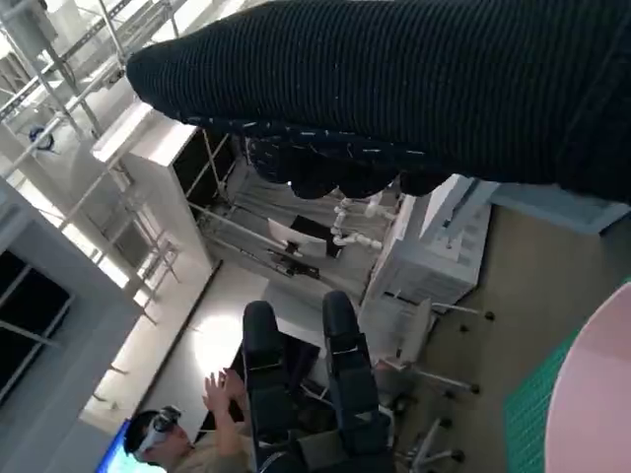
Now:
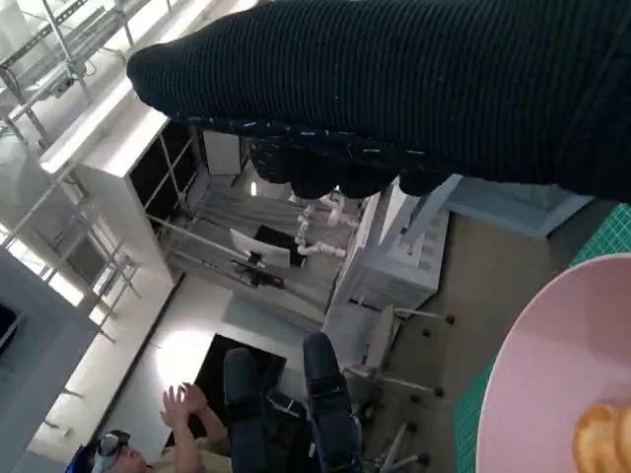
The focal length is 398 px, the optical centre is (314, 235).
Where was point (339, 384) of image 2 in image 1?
moved
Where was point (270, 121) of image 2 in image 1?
on the gripper
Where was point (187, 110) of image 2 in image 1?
on the gripper
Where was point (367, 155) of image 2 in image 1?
on the gripper
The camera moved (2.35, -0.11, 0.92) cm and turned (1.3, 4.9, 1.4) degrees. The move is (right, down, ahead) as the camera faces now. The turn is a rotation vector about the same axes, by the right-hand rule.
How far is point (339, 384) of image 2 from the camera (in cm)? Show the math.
Match in image 1: it moved, so can't triangulate
Depth by eye ≈ 13.3 cm
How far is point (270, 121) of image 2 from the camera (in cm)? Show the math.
Match in image 1: it moves with the camera, so can't triangulate
Depth by eye ≈ 7.4 cm
